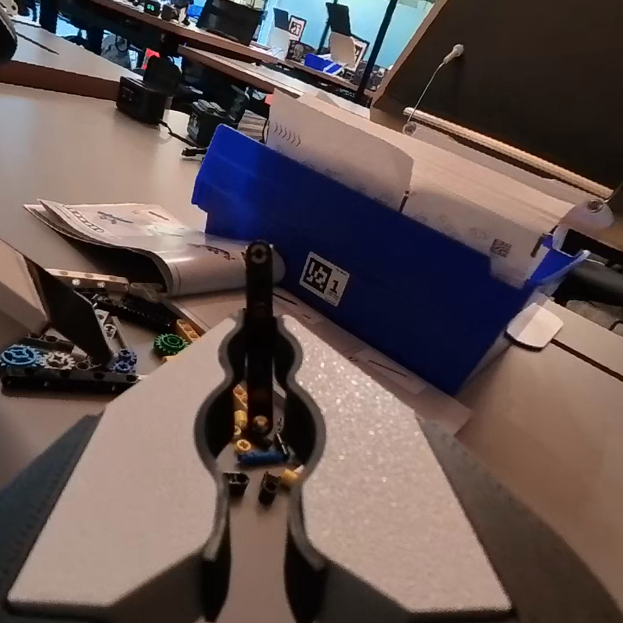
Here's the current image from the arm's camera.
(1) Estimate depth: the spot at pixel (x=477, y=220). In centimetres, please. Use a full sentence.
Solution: The spot at pixel (x=477, y=220) sits 34.6 centimetres from the camera.
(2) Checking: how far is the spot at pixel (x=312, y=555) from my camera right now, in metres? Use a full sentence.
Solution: The spot at pixel (x=312, y=555) lies at roughly 0.068 metres from the camera.
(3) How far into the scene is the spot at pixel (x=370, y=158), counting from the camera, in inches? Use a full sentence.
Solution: The depth of the spot at pixel (x=370, y=158) is 14.7 inches.
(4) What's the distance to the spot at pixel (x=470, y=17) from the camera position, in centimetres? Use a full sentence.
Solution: From the viewpoint of this photo, the spot at pixel (x=470, y=17) is 57.3 centimetres away.
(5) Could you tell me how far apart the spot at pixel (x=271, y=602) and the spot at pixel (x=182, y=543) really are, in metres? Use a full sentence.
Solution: The distance separating the spot at pixel (x=271, y=602) and the spot at pixel (x=182, y=543) is roughly 0.142 metres.
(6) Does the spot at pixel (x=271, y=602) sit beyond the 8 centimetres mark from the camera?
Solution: yes
